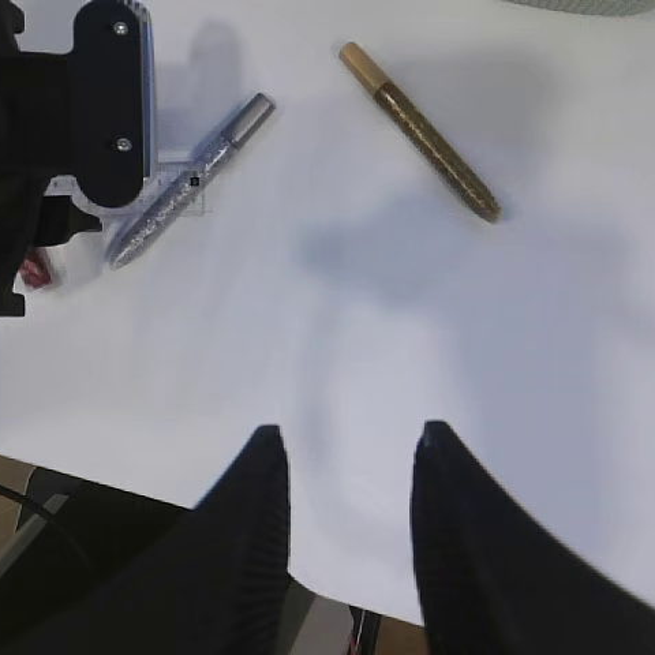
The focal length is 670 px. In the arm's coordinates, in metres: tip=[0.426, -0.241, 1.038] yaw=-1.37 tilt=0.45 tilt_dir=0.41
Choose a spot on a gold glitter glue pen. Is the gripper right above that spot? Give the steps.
Gold glitter glue pen: pixel (455, 171)
Spot straight below the gripper: (381, 354)
Error right in the image ≈ 0.041 m
Error up in the image ≈ 0.100 m
Image right, in the arm's axes = (cos(yaw), sin(yaw)) = (cos(-1.37), sin(-1.37)) = (0.199, -0.980)
Image up, in the arm's axes = (-sin(yaw), cos(yaw)) = (0.980, 0.199)
Move = error right · image right + error up · image up = 0.041 · (0.199, -0.980) + 0.100 · (0.980, 0.199) = (0.106, -0.020) m
New position = tip + move = (0.426, -0.241) + (0.106, -0.020) = (0.532, -0.261) m
Distance to move = √(0.106² + (-0.020)²) = 0.108 m
Lined up (within 0.02 m)? 0.108 ≥ 0.02, so no
